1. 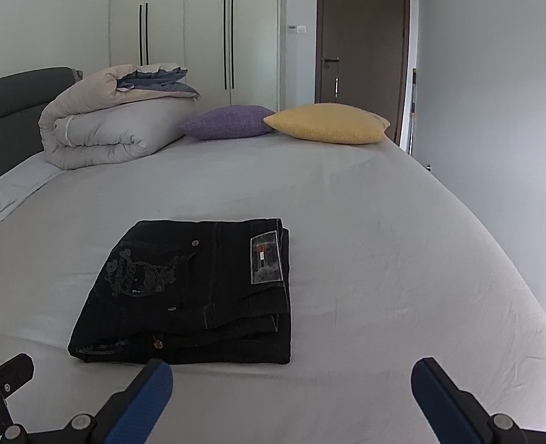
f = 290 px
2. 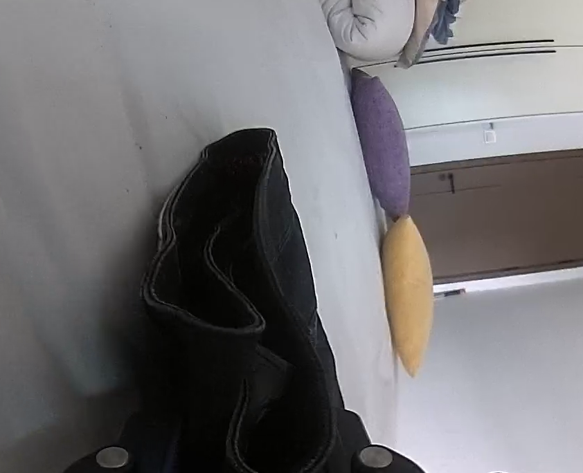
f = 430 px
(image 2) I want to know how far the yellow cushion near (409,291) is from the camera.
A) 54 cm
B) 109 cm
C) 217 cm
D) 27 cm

B

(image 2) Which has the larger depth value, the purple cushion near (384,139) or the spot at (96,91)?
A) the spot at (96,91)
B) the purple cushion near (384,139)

B

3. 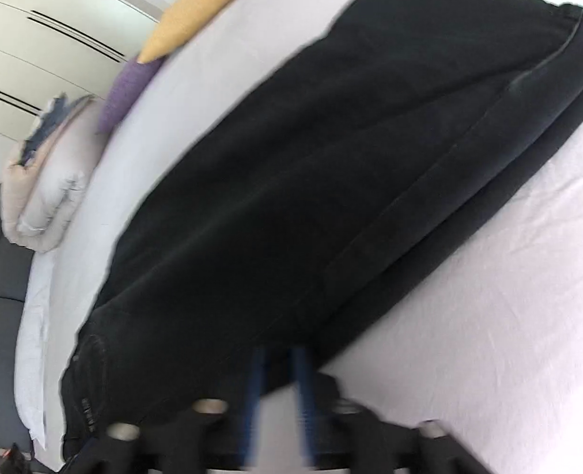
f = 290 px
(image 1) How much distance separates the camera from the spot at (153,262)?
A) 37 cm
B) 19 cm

A

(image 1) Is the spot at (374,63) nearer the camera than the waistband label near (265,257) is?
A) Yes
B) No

B

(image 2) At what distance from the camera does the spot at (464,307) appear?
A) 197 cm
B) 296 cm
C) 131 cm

B

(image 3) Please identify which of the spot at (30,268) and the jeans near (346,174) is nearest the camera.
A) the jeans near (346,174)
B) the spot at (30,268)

A

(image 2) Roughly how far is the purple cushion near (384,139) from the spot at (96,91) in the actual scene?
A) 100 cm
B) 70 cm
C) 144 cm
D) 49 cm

A

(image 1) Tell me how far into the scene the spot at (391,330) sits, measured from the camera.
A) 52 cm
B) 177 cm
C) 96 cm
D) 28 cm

D

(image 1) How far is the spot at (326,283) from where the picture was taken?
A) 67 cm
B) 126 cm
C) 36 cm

C

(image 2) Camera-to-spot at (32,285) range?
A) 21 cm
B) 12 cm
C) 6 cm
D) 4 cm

B

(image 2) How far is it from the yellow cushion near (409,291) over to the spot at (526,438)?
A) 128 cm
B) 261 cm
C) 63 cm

A

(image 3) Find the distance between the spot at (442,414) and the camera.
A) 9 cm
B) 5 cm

A

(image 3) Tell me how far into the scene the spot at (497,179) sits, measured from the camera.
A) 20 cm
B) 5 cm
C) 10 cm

C

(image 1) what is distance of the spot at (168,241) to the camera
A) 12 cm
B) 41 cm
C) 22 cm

B

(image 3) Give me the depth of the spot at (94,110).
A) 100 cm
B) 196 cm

A

